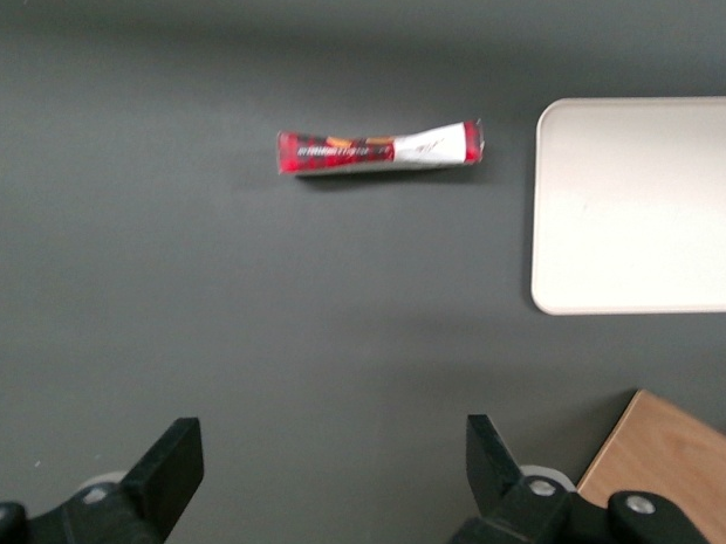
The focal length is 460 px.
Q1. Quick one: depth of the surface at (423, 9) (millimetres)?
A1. Approximately 544mm.

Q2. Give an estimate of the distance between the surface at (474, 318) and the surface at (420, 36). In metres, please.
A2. Roughly 0.358m.

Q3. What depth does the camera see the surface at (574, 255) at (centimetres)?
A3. Roughly 58.2cm.

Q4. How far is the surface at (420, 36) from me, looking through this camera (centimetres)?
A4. Its depth is about 54.9cm.

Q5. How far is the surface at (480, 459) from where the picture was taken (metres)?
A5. The depth is 0.127m.

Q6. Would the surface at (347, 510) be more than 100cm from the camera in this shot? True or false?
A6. False.

